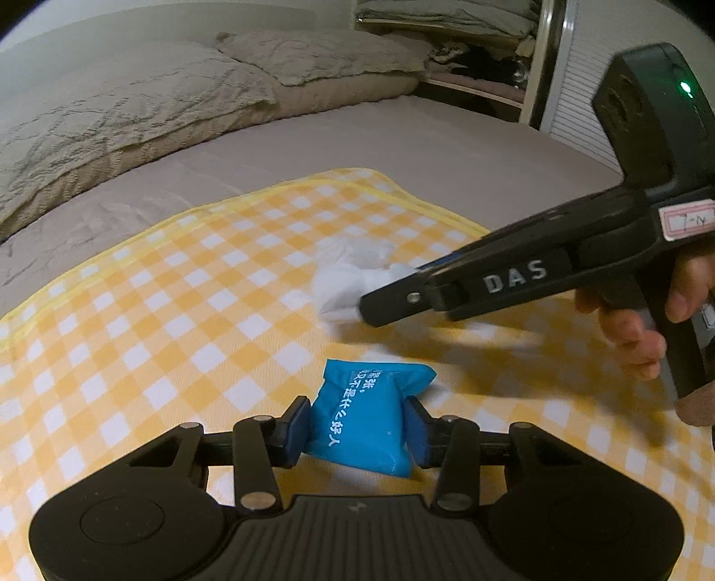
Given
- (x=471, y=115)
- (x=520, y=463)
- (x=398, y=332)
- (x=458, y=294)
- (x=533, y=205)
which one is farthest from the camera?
(x=471, y=115)

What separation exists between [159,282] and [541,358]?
29.5 centimetres

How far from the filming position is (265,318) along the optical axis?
0.21m

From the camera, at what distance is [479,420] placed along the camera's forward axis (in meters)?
0.17

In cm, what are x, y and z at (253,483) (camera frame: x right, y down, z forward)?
(-2.3, 3.5, 6.7)

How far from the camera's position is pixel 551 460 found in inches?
3.00

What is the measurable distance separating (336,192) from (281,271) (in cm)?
15.9

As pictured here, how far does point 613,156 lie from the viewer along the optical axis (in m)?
0.77

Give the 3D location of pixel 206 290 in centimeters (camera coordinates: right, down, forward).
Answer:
(-11.2, -2.7, 22.9)

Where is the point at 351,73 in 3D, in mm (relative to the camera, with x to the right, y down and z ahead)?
(-17, -730, 761)

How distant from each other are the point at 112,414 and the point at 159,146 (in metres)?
0.54

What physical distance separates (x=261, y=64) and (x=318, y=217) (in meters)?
0.68

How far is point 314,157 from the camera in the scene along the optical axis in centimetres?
46.0

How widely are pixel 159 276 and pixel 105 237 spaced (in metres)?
0.13

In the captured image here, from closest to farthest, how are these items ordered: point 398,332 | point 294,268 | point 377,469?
point 377,469 < point 398,332 < point 294,268

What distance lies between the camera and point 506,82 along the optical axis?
3.021ft

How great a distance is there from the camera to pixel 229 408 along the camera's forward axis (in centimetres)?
16.5

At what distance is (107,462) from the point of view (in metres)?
0.13

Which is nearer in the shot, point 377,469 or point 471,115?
point 377,469

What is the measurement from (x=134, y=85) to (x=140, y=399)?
2.116 feet

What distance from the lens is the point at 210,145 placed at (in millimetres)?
506

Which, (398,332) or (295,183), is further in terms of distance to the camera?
(295,183)

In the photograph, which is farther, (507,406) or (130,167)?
(130,167)
